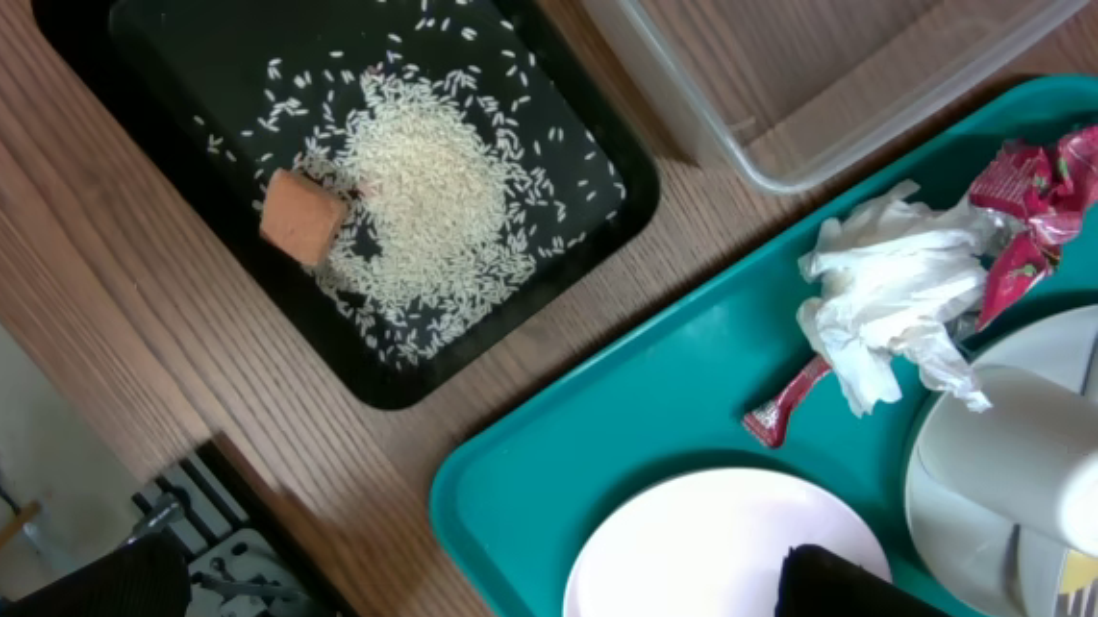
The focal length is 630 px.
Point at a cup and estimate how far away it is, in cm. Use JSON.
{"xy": [1010, 454], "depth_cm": 29.0}
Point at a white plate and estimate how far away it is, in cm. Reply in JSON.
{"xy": [677, 569], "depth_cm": 37.2}
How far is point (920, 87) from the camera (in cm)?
30.9
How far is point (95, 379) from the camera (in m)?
0.38
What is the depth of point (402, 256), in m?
0.34
